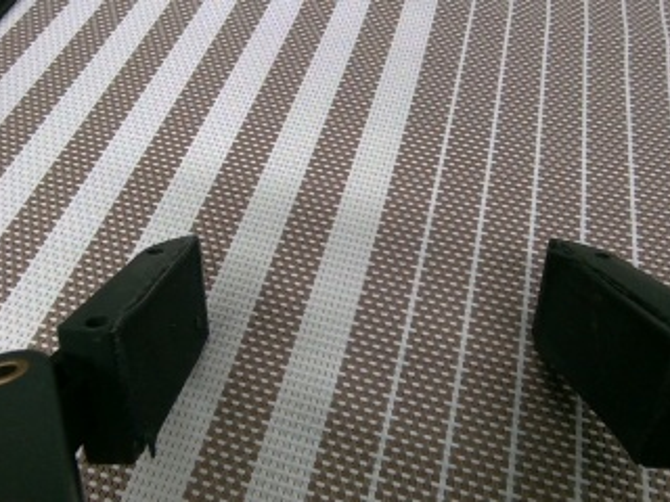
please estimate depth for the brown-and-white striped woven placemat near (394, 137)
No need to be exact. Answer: 13 cm
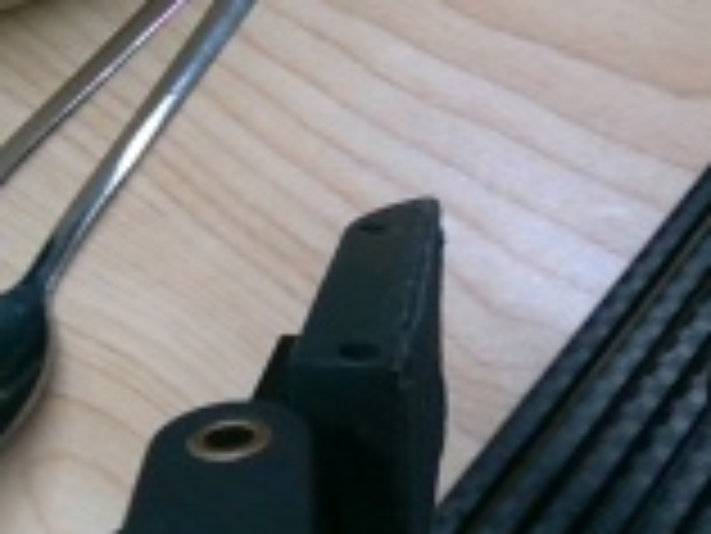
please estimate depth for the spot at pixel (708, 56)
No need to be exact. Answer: 17 cm
